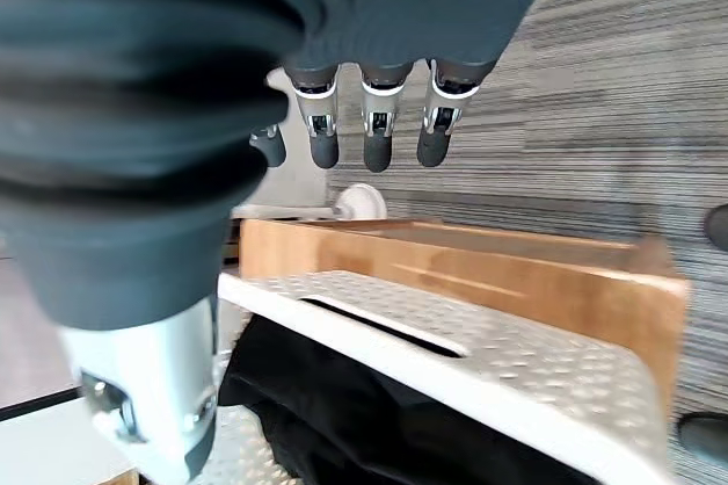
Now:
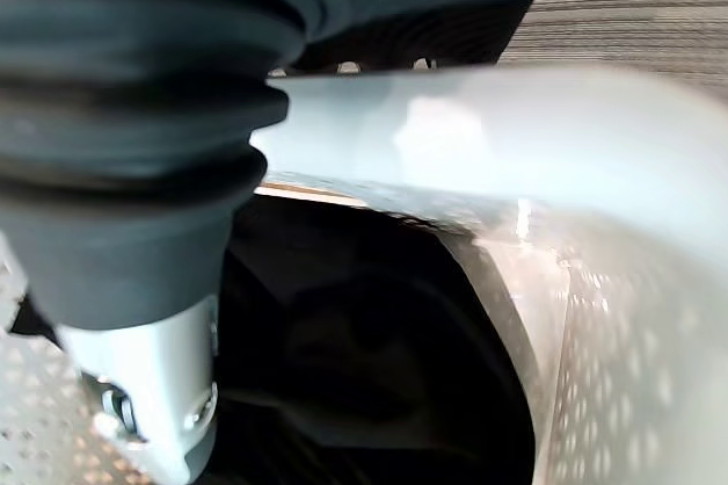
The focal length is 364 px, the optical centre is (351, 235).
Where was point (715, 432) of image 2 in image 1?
out of view
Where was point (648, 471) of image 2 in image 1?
out of view
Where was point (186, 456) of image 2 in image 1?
on the gripper
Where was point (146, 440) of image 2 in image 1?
on the gripper
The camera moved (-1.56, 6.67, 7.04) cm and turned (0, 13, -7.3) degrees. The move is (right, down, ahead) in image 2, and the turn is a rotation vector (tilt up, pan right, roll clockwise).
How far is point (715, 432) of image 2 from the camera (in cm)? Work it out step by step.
Same point in image 1: out of view, so can't triangulate
Depth ≈ 6.4 cm
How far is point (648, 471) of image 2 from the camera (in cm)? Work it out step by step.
Same point in image 1: out of view, so can't triangulate
Depth ≈ 8.1 cm
